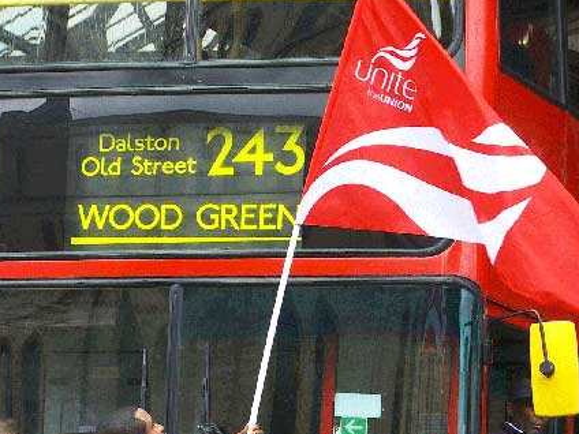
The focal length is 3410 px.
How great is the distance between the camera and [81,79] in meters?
13.3

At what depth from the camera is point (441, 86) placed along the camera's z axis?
1203 cm

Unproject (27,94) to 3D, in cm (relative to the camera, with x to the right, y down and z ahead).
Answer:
(-102, -48, 1333)

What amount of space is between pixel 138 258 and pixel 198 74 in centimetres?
80

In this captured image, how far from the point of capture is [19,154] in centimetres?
1322

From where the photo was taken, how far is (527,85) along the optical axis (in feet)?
45.7

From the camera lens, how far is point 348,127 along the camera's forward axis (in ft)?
38.3

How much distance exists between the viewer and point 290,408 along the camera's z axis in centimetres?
1270

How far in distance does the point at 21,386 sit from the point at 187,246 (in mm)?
828

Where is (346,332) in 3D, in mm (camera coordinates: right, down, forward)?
(211, 430, 12731)

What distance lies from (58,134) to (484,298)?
182cm

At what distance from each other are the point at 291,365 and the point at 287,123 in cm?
94

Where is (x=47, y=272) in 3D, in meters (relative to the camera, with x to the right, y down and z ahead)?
(-0.92, 0.21, 13.02)

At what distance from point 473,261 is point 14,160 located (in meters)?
1.88

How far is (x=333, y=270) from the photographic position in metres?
12.8

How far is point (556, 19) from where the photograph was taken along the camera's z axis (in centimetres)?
1472

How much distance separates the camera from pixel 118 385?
42.3ft

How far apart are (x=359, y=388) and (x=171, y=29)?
5.75ft
